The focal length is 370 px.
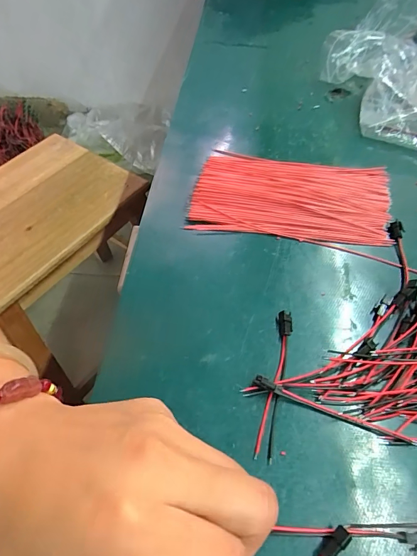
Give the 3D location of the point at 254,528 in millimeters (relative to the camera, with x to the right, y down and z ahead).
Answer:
(17, 91, 137)

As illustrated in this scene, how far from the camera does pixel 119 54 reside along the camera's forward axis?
49.24 inches

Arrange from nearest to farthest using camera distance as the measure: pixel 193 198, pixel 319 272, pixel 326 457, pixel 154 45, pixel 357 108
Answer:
pixel 326 457, pixel 319 272, pixel 193 198, pixel 357 108, pixel 154 45

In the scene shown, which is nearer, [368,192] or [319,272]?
[319,272]

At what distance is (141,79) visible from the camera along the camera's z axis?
50.38 inches

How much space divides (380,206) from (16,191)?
0.603 meters

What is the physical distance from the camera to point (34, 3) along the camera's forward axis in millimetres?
1163

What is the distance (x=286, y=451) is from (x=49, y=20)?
1.462 meters

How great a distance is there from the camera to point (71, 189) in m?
0.678

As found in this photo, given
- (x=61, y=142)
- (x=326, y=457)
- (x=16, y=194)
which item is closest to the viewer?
(x=326, y=457)

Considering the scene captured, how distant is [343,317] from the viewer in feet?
0.934

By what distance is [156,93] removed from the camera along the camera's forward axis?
1283 mm

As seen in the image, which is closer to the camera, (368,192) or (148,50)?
(368,192)

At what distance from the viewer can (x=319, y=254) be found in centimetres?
31.8

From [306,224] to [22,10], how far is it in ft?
4.445

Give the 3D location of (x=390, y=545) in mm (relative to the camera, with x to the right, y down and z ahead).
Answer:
(99, 146, 204)

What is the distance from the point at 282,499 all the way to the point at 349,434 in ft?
0.191

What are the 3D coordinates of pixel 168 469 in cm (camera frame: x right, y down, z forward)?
(-1.4, 6.9, 13.5)

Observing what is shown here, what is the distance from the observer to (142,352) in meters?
0.262

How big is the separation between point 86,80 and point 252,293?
1394 mm

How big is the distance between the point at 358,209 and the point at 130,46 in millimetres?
1168

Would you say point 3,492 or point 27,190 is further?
point 27,190

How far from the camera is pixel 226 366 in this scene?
26.0 centimetres
